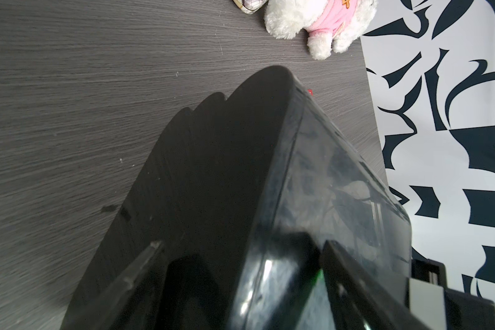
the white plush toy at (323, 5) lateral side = right
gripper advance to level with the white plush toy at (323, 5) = 0.374 m
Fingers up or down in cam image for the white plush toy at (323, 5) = up
